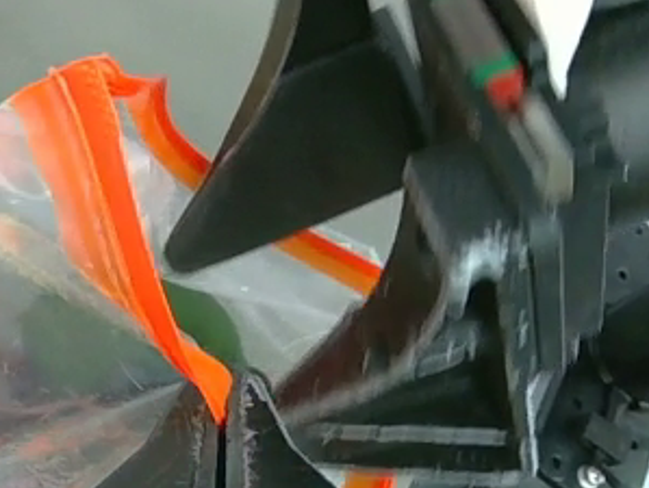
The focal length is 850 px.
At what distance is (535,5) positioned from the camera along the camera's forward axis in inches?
5.59

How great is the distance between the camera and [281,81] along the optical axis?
210mm

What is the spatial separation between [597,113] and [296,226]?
0.376 feet

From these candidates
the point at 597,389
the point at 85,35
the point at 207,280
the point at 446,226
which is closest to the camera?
the point at 446,226

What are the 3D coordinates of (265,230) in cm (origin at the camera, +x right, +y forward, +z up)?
(-1.7, 24.7, 0.4)

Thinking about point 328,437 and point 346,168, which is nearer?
point 328,437

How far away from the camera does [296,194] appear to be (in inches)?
9.43

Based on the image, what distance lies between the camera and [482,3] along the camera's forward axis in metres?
0.157

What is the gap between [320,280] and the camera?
0.924ft

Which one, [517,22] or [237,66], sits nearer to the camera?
[517,22]

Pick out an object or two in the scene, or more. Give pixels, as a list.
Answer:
- dark-green fruit (129, 335)

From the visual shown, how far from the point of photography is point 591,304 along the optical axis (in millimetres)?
176

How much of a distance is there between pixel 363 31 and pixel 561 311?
88 millimetres

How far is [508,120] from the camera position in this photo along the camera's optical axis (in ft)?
0.469

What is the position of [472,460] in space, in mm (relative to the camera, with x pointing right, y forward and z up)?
(34, 199, -50)

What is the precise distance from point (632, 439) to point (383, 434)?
344mm

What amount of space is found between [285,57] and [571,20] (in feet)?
0.263

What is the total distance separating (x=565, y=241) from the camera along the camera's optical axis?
15.5 centimetres
